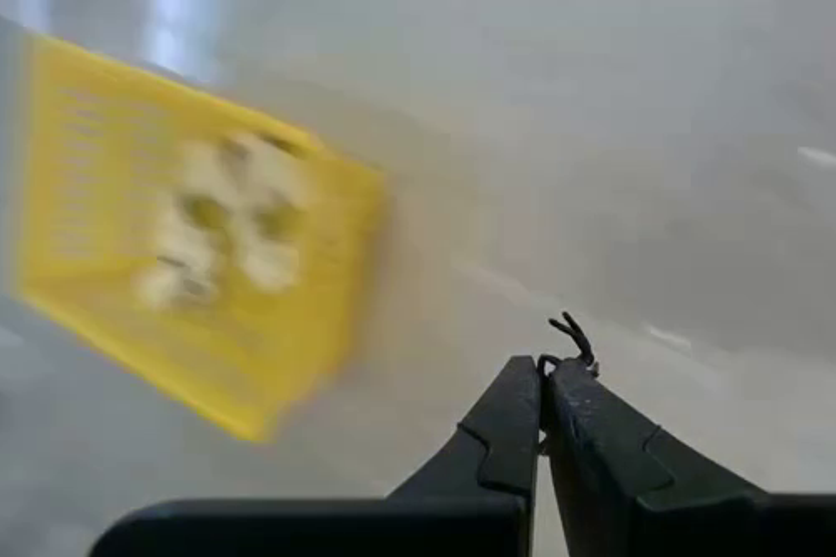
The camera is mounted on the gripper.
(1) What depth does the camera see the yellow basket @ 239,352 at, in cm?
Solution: 23.7 centimeters
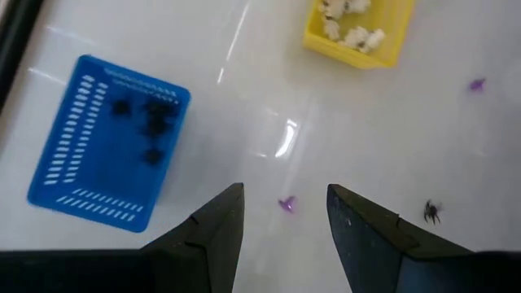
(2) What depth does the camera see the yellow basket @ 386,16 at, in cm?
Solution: 34.2 centimeters
